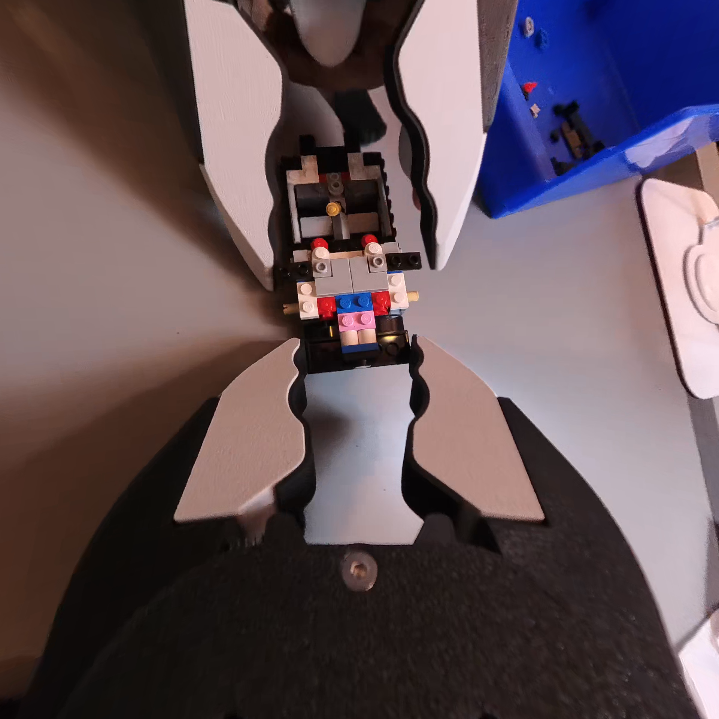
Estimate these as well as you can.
From the lens, the spot at pixel column 330, row 324 is about 138 mm away.
As far as I can tell, the spot at pixel column 223, row 41 is 88 mm from the camera.
In camera coordinates, the spot at pixel column 70, row 412 has a depth of 116 mm.
Looking at the spot at pixel column 341, row 170 and the spot at pixel column 573, row 445, what sits nearer the lens is the spot at pixel column 341, row 170.
Seen from the camera, the spot at pixel column 292, row 305 lies at a depth of 138 mm.
The distance between the lens and the spot at pixel column 107, row 84 is 136 mm.
